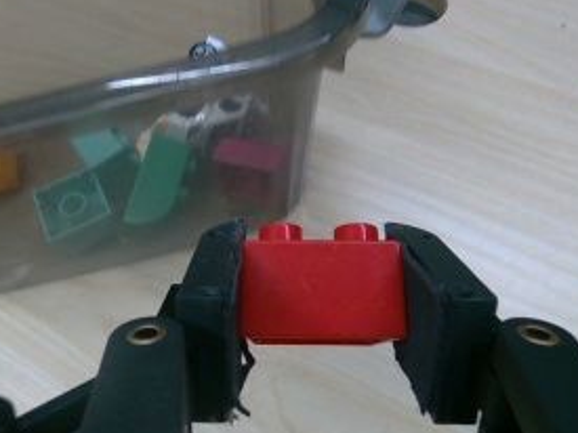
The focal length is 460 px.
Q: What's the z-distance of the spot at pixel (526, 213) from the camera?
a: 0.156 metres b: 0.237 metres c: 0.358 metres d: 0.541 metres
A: b
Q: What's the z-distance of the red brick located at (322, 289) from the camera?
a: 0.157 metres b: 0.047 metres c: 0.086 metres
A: c
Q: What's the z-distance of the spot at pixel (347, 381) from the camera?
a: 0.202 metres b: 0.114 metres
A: a
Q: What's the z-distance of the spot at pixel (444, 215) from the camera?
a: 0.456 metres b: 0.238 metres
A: b
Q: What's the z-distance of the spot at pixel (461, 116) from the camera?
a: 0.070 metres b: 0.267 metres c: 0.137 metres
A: b
